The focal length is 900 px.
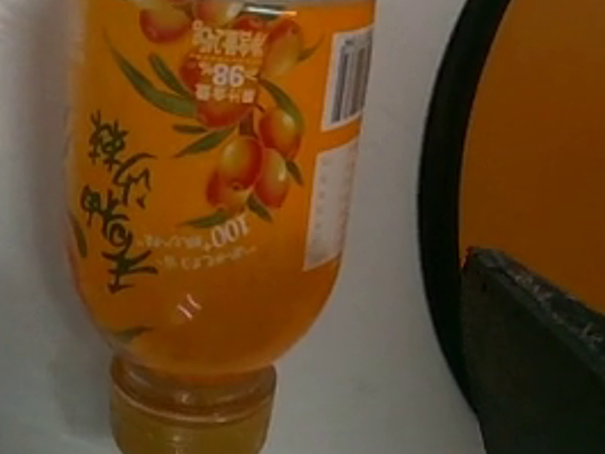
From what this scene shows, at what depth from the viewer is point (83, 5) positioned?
16.4cm

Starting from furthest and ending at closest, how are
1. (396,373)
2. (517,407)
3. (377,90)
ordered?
(396,373)
(377,90)
(517,407)

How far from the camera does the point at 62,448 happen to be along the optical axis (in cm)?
23.1

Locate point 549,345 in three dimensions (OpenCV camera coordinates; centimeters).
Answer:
(2.9, 1.4, 10.8)

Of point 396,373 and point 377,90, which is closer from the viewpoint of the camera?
point 377,90

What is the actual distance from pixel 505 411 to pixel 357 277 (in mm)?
136

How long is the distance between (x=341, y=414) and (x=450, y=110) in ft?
0.308

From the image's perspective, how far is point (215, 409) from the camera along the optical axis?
20.4 centimetres

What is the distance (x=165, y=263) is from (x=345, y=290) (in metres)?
0.096

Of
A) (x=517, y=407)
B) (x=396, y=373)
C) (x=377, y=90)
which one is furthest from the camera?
(x=396, y=373)

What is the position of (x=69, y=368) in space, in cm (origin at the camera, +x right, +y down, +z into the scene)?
(-6.0, 3.6, 22.8)

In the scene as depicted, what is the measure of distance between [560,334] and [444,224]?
6.27 inches

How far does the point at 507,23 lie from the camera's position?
24.9 cm

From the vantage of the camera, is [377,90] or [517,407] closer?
[517,407]

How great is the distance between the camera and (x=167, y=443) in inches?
8.10

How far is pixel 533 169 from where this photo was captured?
0.757ft

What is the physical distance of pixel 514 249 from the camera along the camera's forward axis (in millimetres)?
239

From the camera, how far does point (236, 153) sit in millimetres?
164

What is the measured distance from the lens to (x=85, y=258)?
18.2cm

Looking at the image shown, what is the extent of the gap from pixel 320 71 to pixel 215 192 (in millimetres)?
30

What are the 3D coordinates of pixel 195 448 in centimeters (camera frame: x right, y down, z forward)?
(-2.5, 5.0, 20.6)
